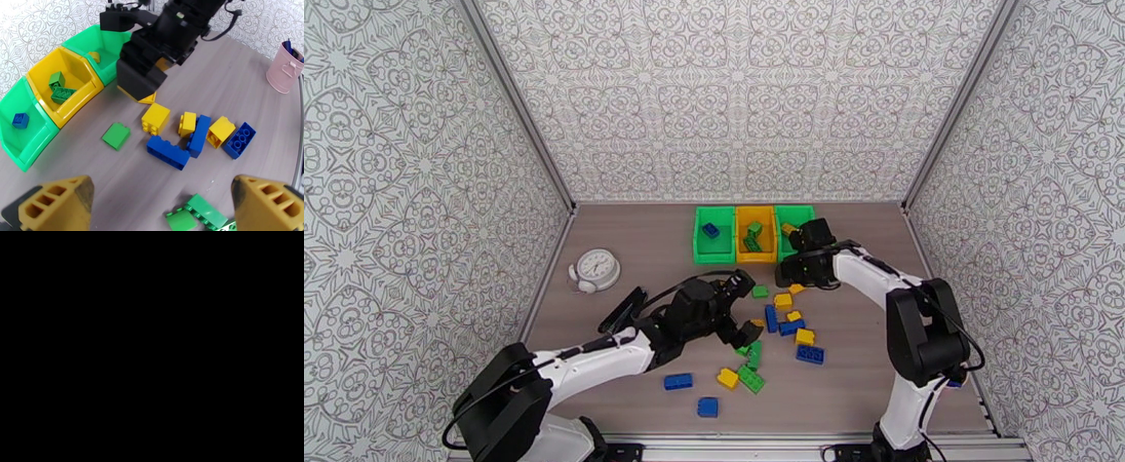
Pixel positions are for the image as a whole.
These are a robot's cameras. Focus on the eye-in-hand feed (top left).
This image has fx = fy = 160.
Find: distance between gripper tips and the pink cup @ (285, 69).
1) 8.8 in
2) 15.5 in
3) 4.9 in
2)
